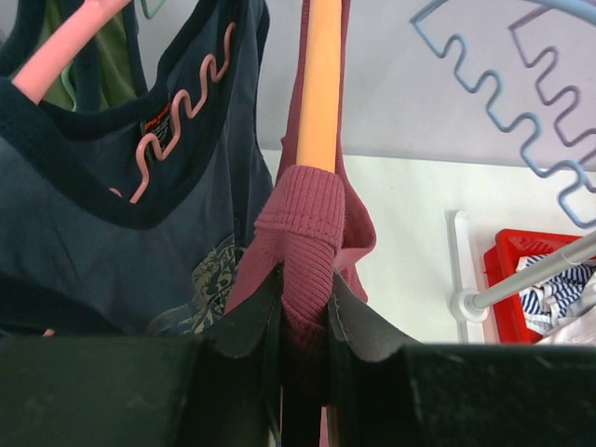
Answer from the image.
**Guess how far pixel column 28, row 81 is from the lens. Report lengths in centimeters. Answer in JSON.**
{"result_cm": 13.2}

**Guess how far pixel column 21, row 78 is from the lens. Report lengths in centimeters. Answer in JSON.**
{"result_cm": 13.1}

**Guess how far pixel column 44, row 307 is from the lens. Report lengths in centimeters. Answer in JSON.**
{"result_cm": 16.9}

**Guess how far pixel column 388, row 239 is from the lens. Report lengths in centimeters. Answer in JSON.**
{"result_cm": 67.5}

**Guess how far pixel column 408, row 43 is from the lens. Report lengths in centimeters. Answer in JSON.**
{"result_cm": 53.2}

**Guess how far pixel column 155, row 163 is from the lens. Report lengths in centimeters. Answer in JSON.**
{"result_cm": 25.5}

